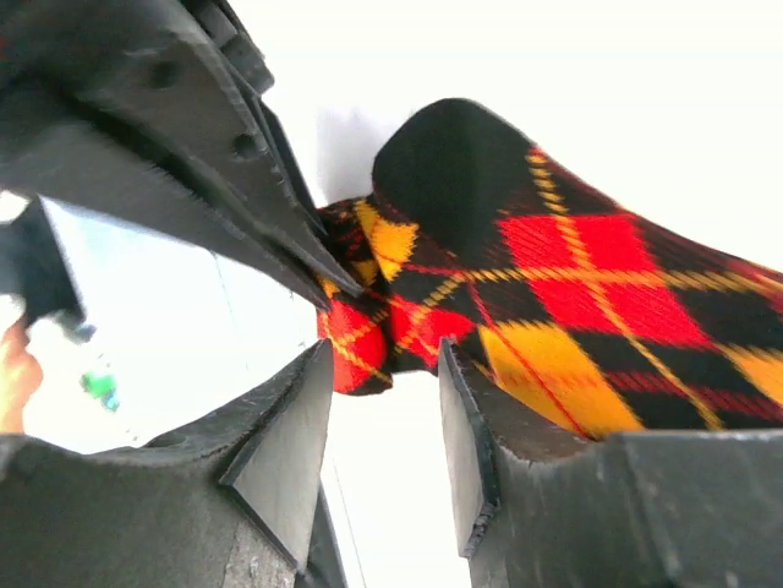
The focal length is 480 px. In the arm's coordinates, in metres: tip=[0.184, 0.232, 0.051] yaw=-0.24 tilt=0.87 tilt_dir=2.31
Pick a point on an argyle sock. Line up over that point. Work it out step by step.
Argyle sock: pixel (613, 324)
Where the gripper would land: (446, 318)
Gap right in the picture ≈ 0.053 m
Gap up in the picture ≈ 0.015 m
Picture right, in the arm's axes = (cos(yaw), sin(yaw)) = (cos(-0.24), sin(-0.24)) = (0.971, -0.238)
Picture up, in the arm's axes = (-sin(yaw), cos(yaw)) = (0.238, 0.971)
Move = gap right * picture right + gap up * picture up = 0.053 * (0.971, -0.238) + 0.015 * (0.238, 0.971) = (0.055, 0.002) m
Goal = tip + move = (0.184, 0.232) + (0.055, 0.002) = (0.239, 0.234) m
Length of the move = sqrt(0.055^2 + 0.002^2) = 0.055 m
Lined up before the move (within 0.02 m)? 0.055 >= 0.02, so no
